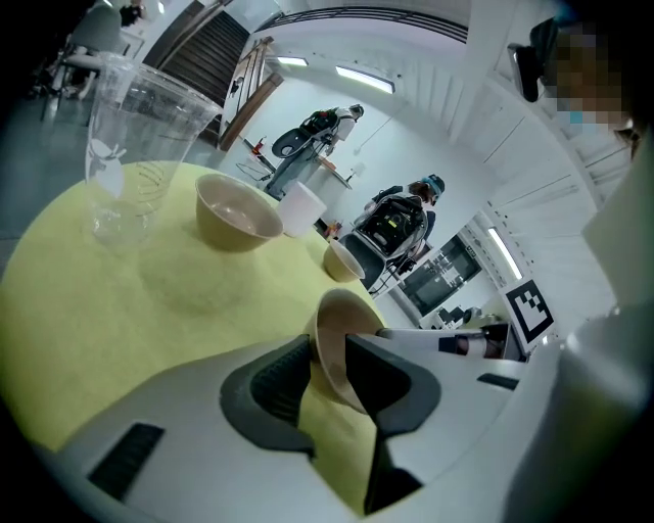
Input: Which is nearer to us in this shot, the surface at (361,347) or the surface at (291,293)? Reply in plain English.
Output: Pretty sure it's the surface at (361,347).
Input: If I'm looking through this camera, how far away is the surface at (307,315)? No need to be exact. Reply in plain English.
Output: The surface at (307,315) sits about 20 centimeters away.
Input: Check whether the distance from the camera to the surface at (276,307) is below 10 centimeters. True or false?
Output: False
